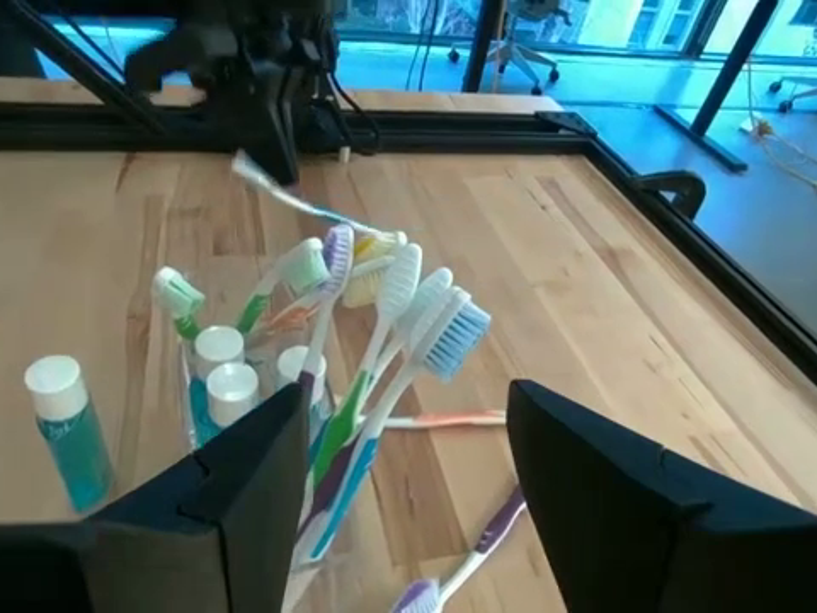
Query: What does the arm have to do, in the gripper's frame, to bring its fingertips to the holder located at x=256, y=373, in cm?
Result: 6.0 cm to the left; 6.0 cm down; 12.6 cm forward
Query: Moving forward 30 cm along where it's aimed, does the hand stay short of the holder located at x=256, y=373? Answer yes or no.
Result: no
